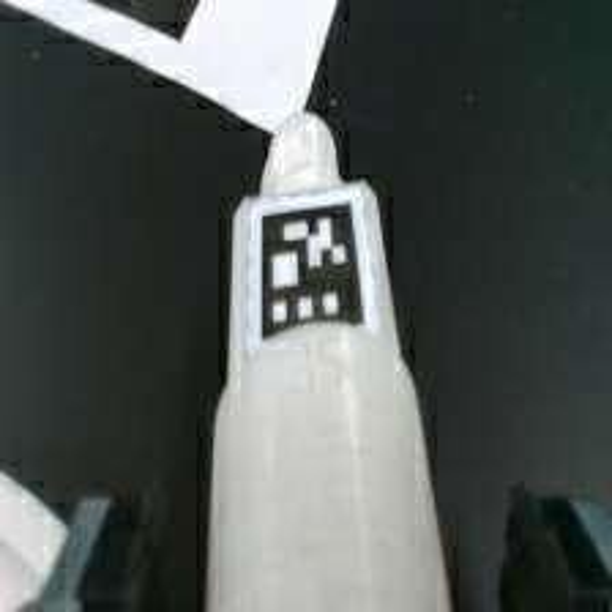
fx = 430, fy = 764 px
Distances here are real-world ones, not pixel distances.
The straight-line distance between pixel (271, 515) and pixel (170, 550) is 5 centimeters.
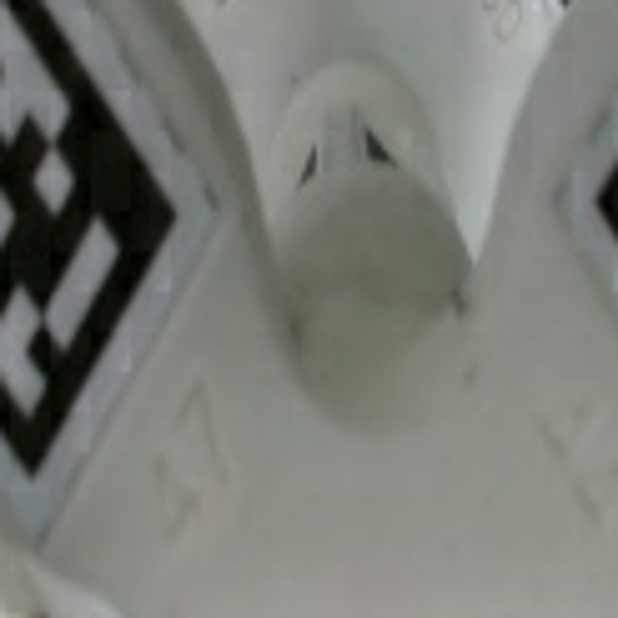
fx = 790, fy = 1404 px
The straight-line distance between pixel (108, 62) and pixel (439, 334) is 3 centimeters.
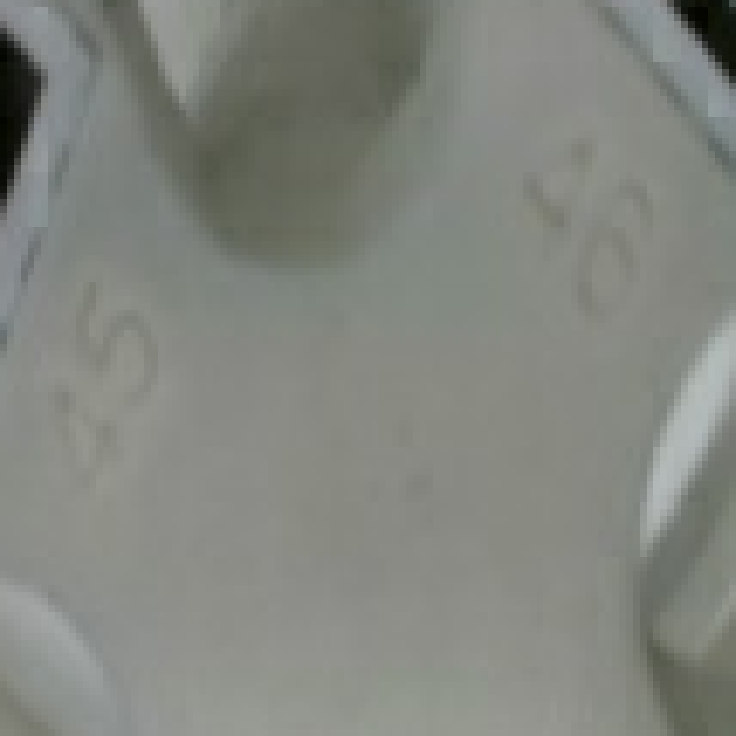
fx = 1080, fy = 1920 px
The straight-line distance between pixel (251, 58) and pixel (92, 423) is 4 centimeters.
